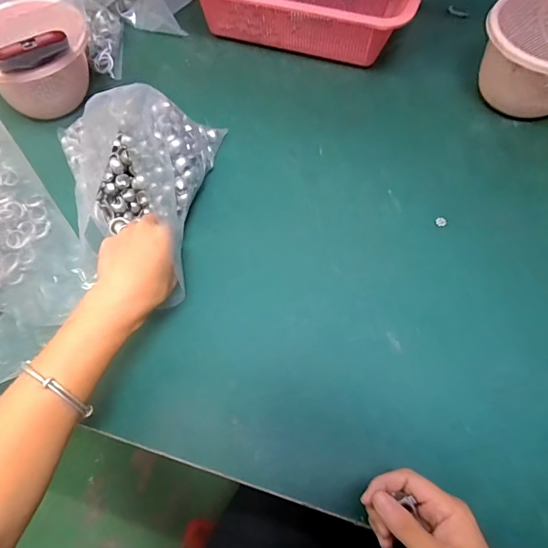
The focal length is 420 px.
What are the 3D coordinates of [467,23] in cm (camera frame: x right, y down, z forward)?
(27.6, -36.2, 70.0)

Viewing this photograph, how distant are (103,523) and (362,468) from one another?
85.6 centimetres

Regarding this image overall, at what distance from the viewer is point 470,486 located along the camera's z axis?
0.366 metres

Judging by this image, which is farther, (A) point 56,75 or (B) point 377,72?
(B) point 377,72

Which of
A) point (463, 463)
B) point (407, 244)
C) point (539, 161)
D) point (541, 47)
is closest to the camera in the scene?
point (463, 463)

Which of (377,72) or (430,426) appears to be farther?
(377,72)

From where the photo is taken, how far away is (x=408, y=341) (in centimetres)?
43.3

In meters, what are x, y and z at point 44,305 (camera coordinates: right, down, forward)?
(-0.244, 0.033, 0.418)

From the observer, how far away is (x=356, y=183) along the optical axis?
1.760ft

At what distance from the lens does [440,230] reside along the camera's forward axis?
503 millimetres

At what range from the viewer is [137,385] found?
38.7cm

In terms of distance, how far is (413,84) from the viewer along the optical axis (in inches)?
25.01

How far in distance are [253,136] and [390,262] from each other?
0.784ft

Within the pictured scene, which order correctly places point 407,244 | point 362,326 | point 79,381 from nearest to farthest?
point 79,381 < point 362,326 < point 407,244

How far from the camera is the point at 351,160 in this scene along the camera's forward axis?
0.553 m

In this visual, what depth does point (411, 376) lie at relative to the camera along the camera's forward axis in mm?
416

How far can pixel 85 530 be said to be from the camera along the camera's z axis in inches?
35.93

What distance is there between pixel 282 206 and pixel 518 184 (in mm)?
276

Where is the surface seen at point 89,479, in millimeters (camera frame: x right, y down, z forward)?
(-460, 514, 958)

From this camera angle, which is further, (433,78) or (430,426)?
(433,78)

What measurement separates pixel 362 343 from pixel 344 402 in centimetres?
6.4

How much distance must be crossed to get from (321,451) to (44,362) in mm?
250

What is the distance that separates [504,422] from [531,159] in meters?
0.327
